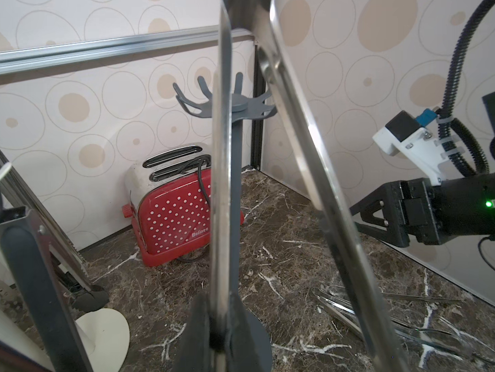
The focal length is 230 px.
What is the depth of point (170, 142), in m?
0.671
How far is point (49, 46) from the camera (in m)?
0.430
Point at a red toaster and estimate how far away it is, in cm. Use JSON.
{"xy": [167, 209], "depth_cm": 47.6}
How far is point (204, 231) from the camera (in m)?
0.556
